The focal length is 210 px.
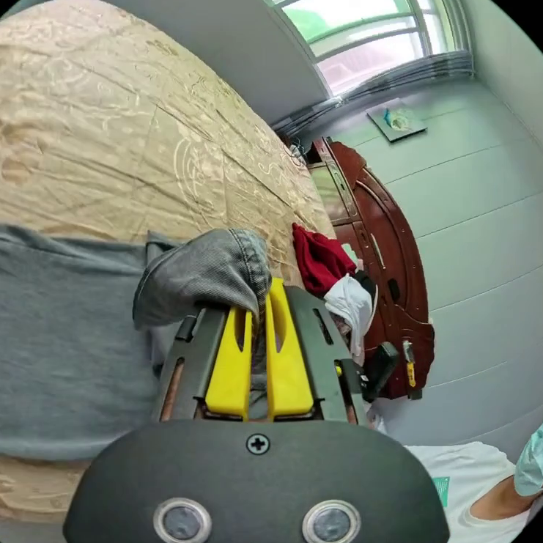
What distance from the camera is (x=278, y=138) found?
1.53m

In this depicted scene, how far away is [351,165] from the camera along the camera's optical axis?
6.111 feet

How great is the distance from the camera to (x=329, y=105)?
191.9 centimetres

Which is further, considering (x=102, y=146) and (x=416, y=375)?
(x=416, y=375)

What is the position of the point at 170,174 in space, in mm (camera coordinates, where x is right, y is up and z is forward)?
(-229, 228, 413)

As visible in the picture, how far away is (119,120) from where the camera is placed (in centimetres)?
30.7

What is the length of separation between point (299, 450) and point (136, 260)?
1.116 feet

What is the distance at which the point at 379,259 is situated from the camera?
1.50 m

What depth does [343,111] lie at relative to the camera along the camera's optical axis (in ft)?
6.57

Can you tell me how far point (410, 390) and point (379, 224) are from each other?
4.449 ft

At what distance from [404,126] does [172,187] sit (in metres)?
2.52

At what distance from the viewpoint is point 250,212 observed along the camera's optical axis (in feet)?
2.28

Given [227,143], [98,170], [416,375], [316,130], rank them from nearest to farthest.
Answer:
[98,170], [227,143], [416,375], [316,130]

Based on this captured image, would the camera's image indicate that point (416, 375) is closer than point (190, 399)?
No

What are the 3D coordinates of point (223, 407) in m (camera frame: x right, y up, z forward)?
(-0.015, -0.045, 0.058)

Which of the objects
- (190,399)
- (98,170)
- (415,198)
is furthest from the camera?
(415,198)

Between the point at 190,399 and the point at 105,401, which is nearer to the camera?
the point at 190,399

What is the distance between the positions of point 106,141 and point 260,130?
117.5 cm

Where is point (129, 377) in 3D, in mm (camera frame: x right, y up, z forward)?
(-193, -143, 217)

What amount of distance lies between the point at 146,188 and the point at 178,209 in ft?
0.27

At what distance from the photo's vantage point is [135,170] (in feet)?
1.08

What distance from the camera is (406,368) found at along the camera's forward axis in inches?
47.76

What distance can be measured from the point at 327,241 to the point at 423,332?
106.2cm
